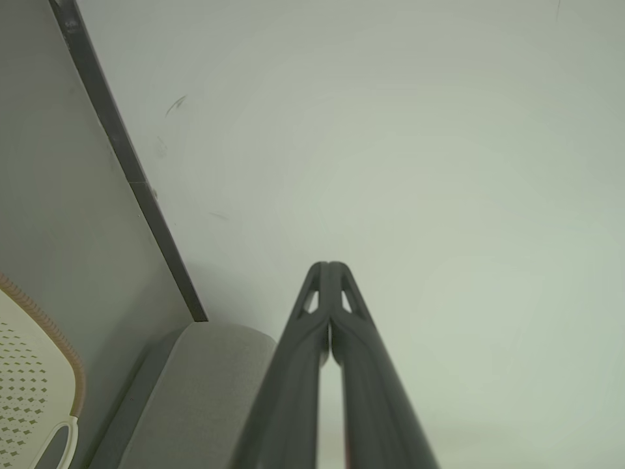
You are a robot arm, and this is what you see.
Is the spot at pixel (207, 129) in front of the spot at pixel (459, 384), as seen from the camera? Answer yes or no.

Yes.

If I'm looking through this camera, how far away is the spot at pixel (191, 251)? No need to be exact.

Around 21 inches.

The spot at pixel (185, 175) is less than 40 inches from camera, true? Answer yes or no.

Yes.

